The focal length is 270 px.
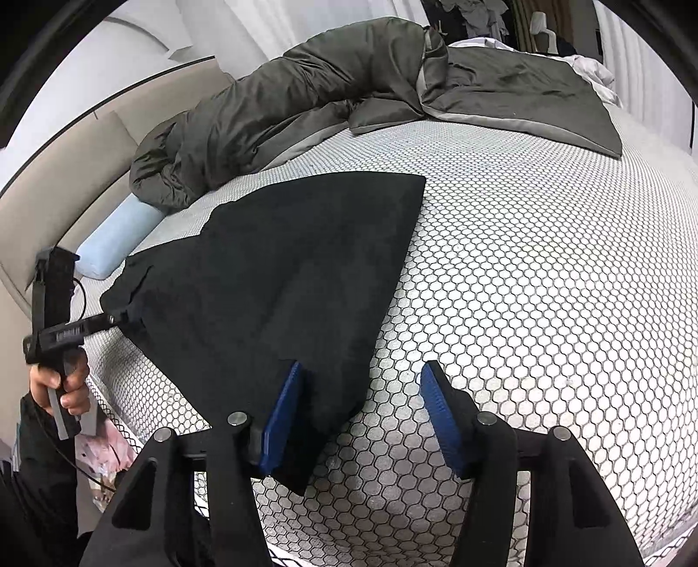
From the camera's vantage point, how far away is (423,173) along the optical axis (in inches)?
12.15

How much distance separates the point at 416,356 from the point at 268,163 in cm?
68.5

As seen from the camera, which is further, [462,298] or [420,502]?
[462,298]

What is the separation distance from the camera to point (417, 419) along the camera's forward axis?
0.420 ft

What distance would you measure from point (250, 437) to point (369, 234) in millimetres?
174

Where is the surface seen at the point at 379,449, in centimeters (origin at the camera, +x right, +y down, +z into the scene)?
(1.1, 7.8, 12.3)

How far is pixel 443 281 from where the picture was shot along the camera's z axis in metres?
0.186

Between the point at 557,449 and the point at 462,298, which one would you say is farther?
the point at 462,298

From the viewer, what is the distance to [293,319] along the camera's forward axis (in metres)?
0.179

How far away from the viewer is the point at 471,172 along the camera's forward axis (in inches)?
11.12

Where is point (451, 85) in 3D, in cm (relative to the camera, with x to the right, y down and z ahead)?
(23.8, -54.4, 48.6)

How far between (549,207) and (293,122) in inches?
26.42

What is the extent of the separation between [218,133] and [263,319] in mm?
698

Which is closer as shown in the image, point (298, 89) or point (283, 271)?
point (283, 271)

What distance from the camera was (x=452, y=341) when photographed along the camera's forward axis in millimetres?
153

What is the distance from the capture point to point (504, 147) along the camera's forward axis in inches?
12.44

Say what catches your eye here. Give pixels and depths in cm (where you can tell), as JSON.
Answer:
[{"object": "honeycomb-patterned mattress cover", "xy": [524, 284], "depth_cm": 16.2}, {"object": "light blue bolster", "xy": [118, 238]}, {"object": "grey duvet", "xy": [332, 92], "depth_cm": 58.6}, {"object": "pants", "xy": [279, 271], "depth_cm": 21.5}]

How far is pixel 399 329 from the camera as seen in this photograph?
0.560 feet
